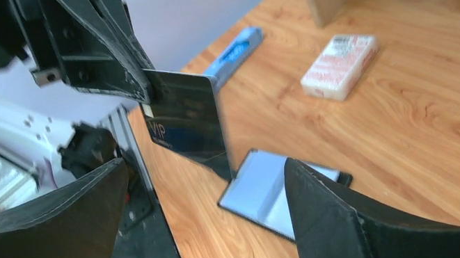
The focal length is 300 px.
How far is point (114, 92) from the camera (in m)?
0.192
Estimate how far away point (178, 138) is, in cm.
17.2
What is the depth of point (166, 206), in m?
0.492
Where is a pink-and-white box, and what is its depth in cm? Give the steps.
Position in the image: (339, 65)
Endpoints: (317, 97), (361, 35)
Apparent size = sqrt((361 - 317)^2 + (97 - 35)^2) = 76 px
Physical size: about 11.6 cm
Distance from the camera = focal length * physical size / apparent size = 300 * 11.6 / 76 = 45.8 cm
